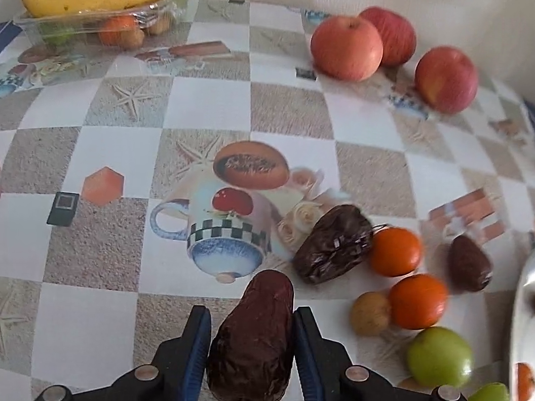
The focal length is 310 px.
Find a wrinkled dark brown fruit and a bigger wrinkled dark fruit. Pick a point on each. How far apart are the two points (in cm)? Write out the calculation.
Wrinkled dark brown fruit: at (339, 242), depth ≈ 17.9 cm
Bigger wrinkled dark fruit: at (249, 366), depth ≈ 9.7 cm
Difference in the image plane ≈ 6.6 cm
Depth difference = 17.9 - 9.7 = 8.2 cm
Total distance = √(difference in the image plane² + depth difference²) = √(6.6² + 8.2²) = 10.5 cm
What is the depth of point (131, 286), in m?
0.178
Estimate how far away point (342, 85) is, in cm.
27.8
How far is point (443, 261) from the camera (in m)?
0.213
